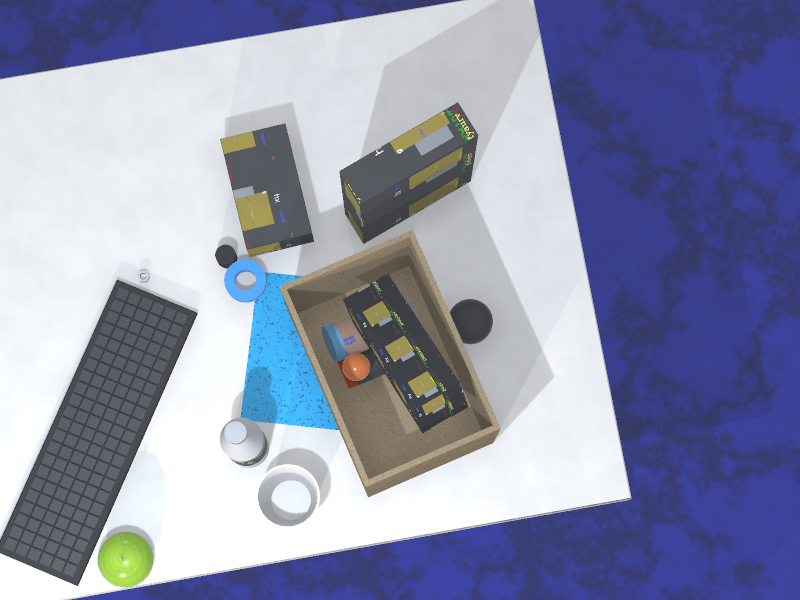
Looking at this photo, is the surface at (742, 243) farther from the camera than the ball seen at (472, 320)? True or false?
True.

170 cm: is the surface at (102, 361) farther than that from the camera? True or false?
True.

depth of the surface at (308, 179)
In centimeters, please.
285

What depth would a depth sensor at the camera report for the box seen at (267, 190), in centimeters?
278

I'd like the distance from the camera to the cap seen at (225, 256). In centimeters, please.
280

Please report the distance between the lens and the surface at (289, 502). In centimeters, please.
277

how far between the cap seen at (225, 256) and the ball seen at (472, 320)
In centimeters, please.
38

What's the depth to the surface at (355, 213), in centimeters?
269

